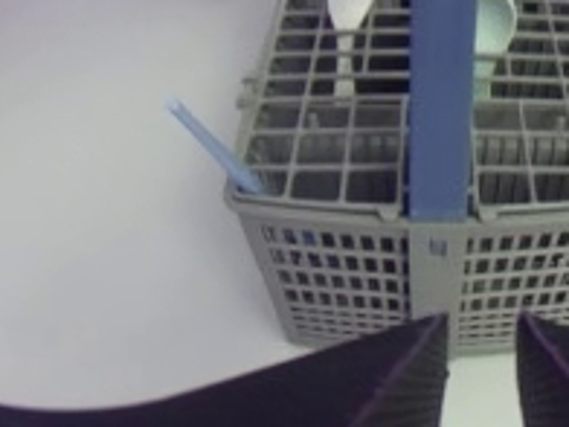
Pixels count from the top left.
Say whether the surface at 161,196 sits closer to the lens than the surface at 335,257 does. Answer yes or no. no
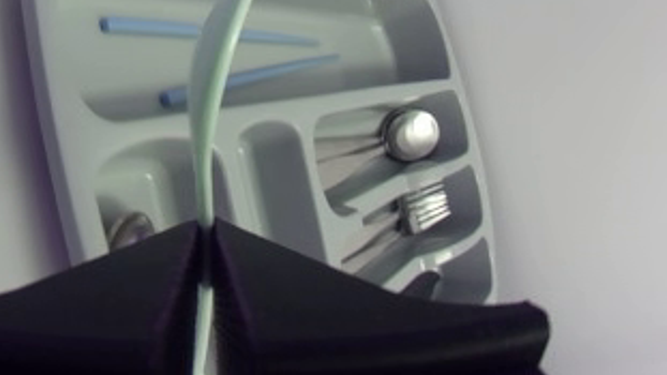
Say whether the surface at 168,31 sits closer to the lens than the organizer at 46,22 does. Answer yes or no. no
